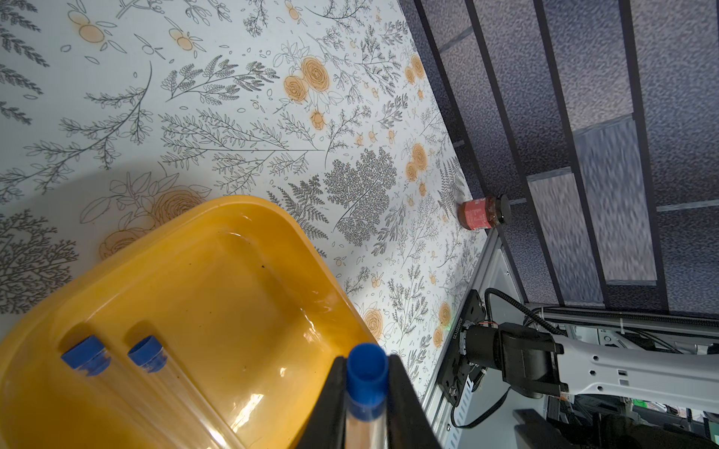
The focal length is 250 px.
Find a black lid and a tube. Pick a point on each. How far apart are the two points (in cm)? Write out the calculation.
Black lid: pixel (503, 200), depth ≈ 46.6 cm
Tube: pixel (368, 363), depth ≈ 8.8 cm
Difference in the image plane ≈ 26.9 cm
Depth difference = 46.6 − 8.8 = 37.8 cm
Straight-line distance = √(difference in the image plane² + depth difference²) = √(26.9² + 37.8²) = 46.4 cm
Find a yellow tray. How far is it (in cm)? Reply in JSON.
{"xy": [225, 284], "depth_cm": 21.4}
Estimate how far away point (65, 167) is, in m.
0.162
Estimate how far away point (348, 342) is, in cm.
25.6
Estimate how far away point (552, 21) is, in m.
0.409
